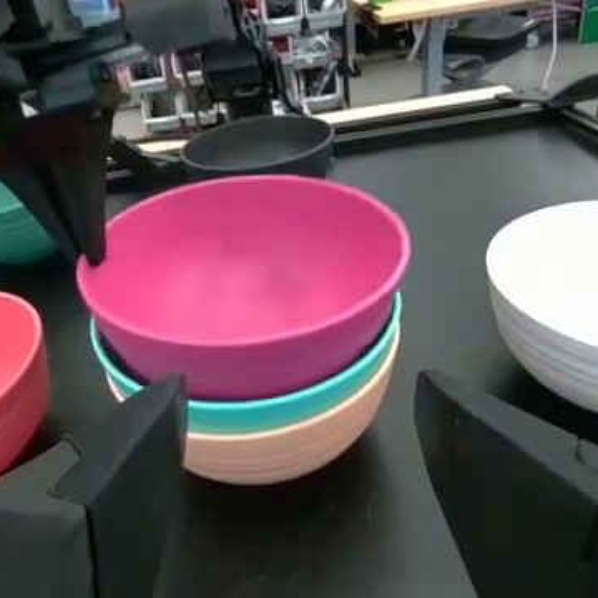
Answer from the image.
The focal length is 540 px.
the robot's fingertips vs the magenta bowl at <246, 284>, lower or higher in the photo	lower
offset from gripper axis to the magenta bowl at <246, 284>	1.1 cm left and 4.7 cm down
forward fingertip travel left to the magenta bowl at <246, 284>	20.1 cm
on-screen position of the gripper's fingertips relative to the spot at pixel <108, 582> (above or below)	above
